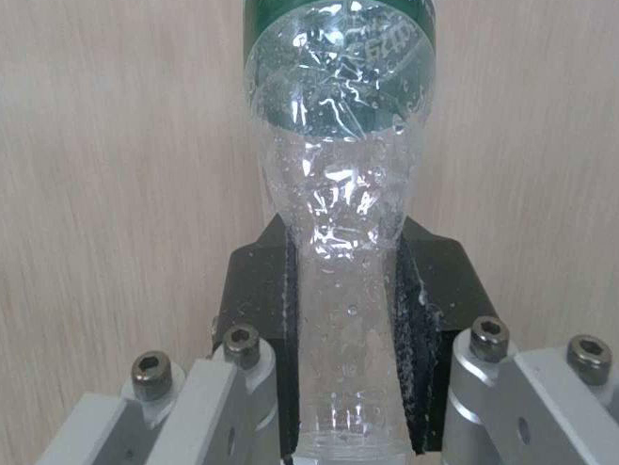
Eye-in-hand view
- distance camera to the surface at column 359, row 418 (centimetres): 11.5
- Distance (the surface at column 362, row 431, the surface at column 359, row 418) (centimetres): 0.3
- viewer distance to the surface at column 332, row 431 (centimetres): 11.4
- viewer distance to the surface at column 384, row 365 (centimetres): 11.5
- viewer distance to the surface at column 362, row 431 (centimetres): 11.5
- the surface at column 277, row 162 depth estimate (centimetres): 12.0
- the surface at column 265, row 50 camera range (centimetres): 11.7
